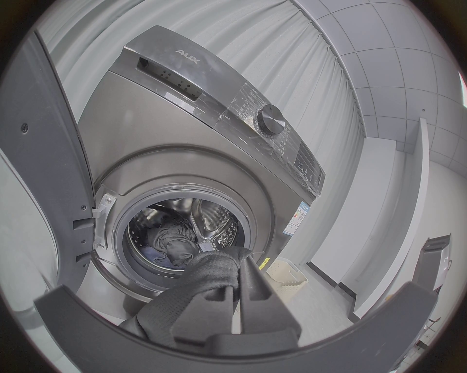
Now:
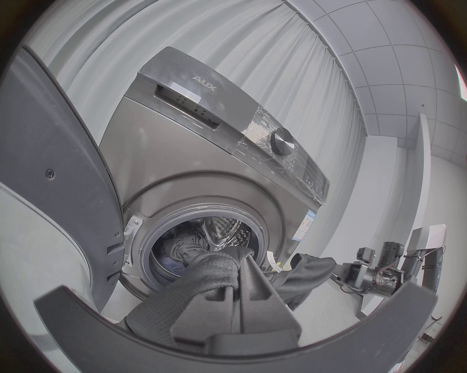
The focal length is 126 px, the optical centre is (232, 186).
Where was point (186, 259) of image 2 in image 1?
[170, 250]
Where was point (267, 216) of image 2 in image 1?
[254, 203]
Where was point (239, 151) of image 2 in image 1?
[221, 126]
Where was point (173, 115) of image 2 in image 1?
[153, 86]
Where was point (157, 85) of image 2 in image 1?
[140, 58]
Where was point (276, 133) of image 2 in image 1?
[263, 110]
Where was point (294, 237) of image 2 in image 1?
[285, 231]
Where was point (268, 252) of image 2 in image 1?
[256, 245]
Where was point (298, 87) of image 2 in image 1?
[297, 82]
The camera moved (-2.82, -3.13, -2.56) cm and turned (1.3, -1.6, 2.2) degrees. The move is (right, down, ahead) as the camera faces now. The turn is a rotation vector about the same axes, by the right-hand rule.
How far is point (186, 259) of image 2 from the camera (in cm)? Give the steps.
Match in image 1: (170, 250)
Lens distortion: too large to triangulate
Estimated depth ~ 39.1 cm
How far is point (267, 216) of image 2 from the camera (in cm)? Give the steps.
Match in image 1: (254, 203)
Lens distortion: small
With the camera's turn undone = (254, 203) rotated by (-1.3, 1.6, -2.2) degrees = (258, 205)
Parallax in y = 205 - 216 = -11 px
Pixels from centre = 205 - 186 = 19 px
Depth = (focal length * move down - pixels from centre * move ahead) / parallax = (126 * (-3.13) - 19 * (-2.56)) / (-11) = (-394.38 - (-48.64)) / (-11) = -345.74 / (-11) = 31.4 cm
